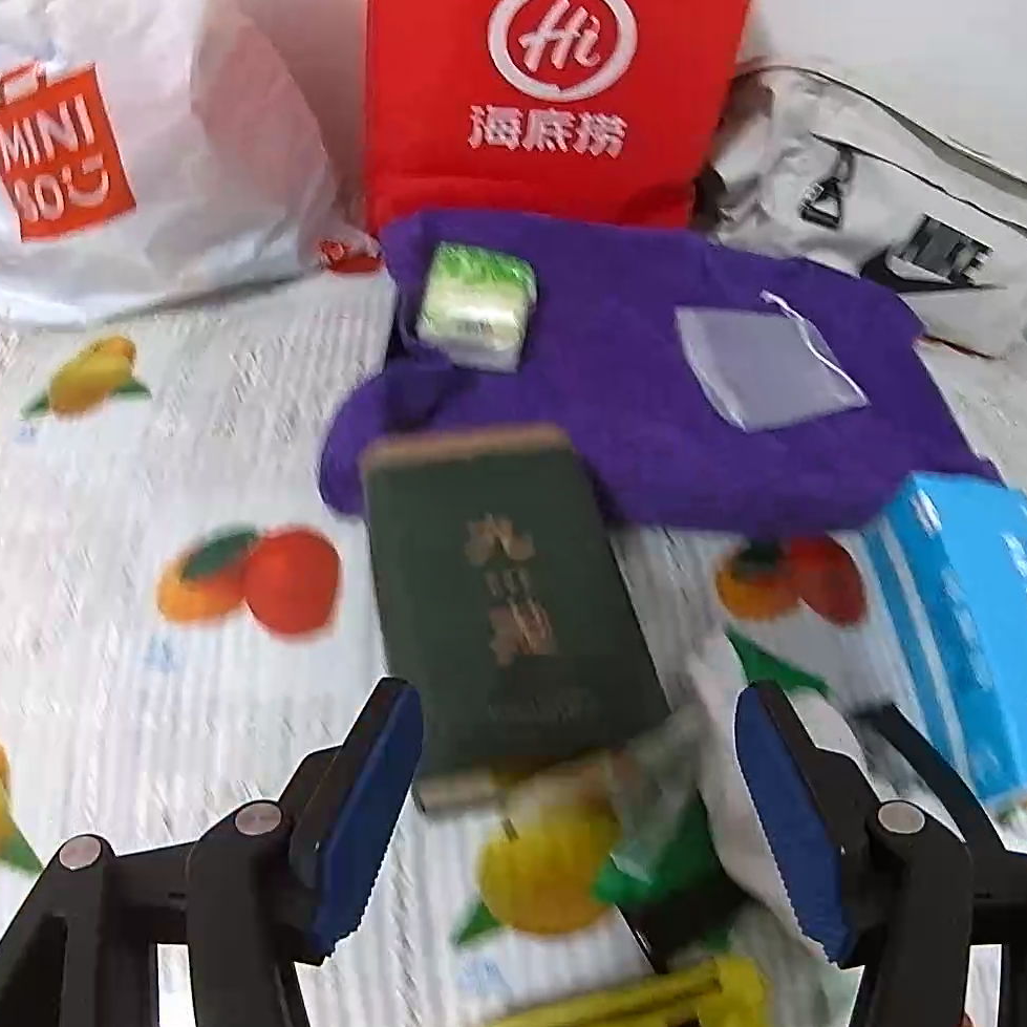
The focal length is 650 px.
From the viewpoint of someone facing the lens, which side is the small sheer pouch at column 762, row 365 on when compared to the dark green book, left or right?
Left

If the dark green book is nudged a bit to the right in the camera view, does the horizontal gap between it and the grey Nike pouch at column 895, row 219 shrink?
Yes

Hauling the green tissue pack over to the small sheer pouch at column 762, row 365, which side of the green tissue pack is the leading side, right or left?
Right

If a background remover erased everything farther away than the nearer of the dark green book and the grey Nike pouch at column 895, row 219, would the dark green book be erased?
No

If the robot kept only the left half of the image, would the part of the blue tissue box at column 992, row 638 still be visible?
No

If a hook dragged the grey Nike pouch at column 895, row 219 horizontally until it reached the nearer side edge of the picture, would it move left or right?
Right

